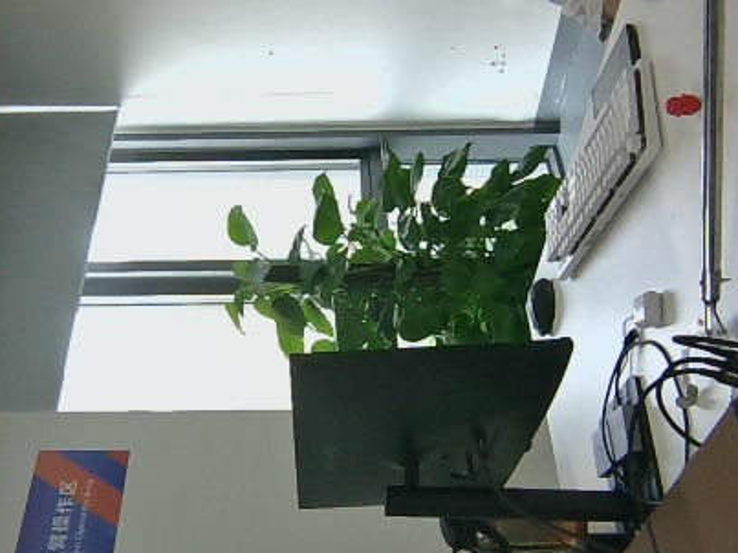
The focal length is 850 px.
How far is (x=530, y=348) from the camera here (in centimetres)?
95.7

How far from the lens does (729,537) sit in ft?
2.385

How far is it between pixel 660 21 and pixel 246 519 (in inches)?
77.60

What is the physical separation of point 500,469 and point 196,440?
1751 millimetres

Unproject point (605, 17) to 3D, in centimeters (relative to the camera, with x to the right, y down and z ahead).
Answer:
(40.7, -44.9, 152.7)

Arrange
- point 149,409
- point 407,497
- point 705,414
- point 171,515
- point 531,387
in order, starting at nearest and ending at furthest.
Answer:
1. point 705,414
2. point 531,387
3. point 407,497
4. point 171,515
5. point 149,409

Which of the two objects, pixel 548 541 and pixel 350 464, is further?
pixel 548 541

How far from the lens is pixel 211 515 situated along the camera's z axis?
2.578 meters

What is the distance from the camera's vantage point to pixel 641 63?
1106 millimetres

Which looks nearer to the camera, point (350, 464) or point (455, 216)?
point (350, 464)

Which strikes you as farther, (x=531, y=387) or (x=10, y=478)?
(x=10, y=478)

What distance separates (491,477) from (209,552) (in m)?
1.574

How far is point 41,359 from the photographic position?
3026 mm

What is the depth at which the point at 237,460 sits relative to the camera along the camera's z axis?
2.709 m

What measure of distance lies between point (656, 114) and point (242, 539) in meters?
1.908

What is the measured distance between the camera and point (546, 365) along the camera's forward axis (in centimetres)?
98.4

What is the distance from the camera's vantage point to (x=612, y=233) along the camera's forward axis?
1.240 meters

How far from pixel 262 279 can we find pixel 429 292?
0.608 meters

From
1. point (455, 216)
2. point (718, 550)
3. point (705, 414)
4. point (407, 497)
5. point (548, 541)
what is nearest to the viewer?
point (718, 550)

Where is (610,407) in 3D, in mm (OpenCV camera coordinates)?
(330, 180, 1188)

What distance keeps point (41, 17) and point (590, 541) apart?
3352mm

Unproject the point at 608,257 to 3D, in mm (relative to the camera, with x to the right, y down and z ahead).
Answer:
(344, -27, 1258)

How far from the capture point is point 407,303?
10.080 ft
